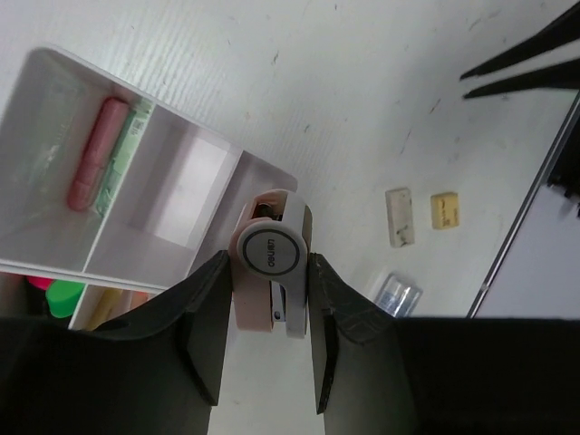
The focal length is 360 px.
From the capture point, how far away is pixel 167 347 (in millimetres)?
66

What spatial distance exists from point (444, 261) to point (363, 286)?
91 millimetres

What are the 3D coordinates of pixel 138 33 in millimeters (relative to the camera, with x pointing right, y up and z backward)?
(-108, 139, -262)

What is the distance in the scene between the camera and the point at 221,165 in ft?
0.96

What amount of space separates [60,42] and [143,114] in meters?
0.08

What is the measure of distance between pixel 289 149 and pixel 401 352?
0.28 m

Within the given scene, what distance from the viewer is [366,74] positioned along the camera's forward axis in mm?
307

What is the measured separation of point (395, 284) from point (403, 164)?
0.379ft

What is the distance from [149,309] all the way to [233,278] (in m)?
0.06

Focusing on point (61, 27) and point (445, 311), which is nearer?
point (61, 27)

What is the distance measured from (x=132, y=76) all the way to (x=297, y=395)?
0.32m

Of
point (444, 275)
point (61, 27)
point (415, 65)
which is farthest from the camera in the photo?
point (444, 275)

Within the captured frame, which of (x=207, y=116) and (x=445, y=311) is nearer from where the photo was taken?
(x=207, y=116)

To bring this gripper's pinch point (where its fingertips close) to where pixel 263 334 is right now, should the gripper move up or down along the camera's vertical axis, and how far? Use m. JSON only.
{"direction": "down", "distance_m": 0.090}

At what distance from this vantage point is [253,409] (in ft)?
1.13

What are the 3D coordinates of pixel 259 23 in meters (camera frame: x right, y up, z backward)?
(-0.019, 0.157, -0.280)

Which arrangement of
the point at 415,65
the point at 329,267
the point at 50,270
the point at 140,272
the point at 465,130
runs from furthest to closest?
the point at 465,130 > the point at 415,65 > the point at 140,272 > the point at 50,270 > the point at 329,267

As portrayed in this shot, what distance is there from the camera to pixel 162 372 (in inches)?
2.50

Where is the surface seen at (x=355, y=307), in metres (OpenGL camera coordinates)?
(0.018, -0.021, -0.087)

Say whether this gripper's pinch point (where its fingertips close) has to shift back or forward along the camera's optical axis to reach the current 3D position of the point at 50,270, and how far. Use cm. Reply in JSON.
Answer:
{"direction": "forward", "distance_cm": 1.9}

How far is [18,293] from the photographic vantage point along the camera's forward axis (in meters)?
0.23

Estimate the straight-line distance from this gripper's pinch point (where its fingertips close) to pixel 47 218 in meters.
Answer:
0.15

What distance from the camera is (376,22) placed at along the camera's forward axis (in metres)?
0.30

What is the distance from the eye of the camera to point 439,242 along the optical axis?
0.36 meters

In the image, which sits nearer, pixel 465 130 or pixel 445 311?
pixel 465 130

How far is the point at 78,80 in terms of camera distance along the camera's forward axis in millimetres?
176

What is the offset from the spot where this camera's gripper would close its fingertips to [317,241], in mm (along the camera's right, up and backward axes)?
(37, -2, -177)
